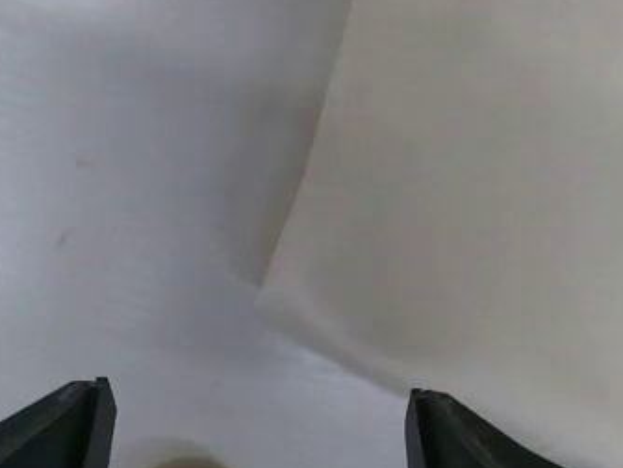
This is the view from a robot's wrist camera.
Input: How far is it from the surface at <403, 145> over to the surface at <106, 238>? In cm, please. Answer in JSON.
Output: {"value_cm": 9.8}
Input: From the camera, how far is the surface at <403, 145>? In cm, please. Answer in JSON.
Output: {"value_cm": 23.3}
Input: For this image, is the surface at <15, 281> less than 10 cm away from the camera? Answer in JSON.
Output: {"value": false}
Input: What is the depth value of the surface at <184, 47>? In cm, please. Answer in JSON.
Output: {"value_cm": 21.4}
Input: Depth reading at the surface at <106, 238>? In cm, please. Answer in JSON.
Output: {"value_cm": 23.2}
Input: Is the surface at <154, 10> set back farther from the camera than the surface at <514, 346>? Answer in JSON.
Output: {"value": false}
